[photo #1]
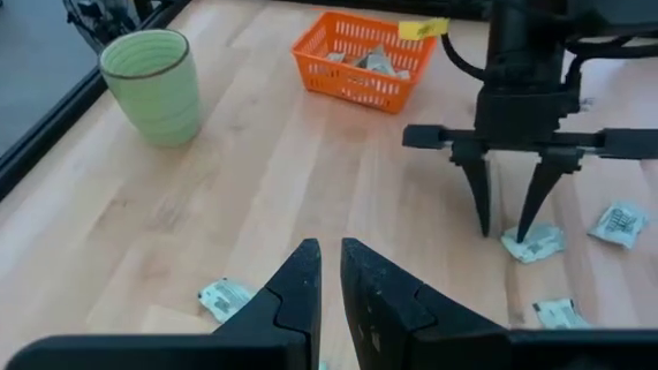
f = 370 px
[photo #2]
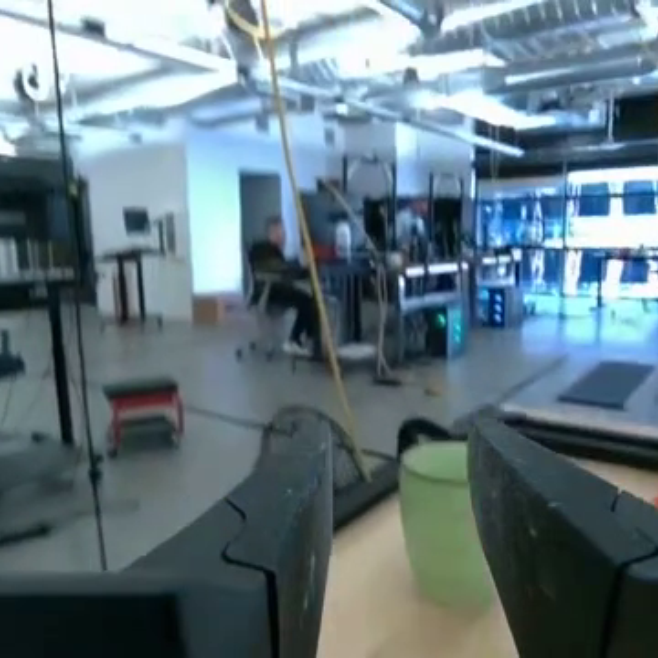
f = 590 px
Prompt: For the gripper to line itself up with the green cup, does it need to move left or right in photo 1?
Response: left

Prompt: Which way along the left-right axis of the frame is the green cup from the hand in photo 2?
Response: right

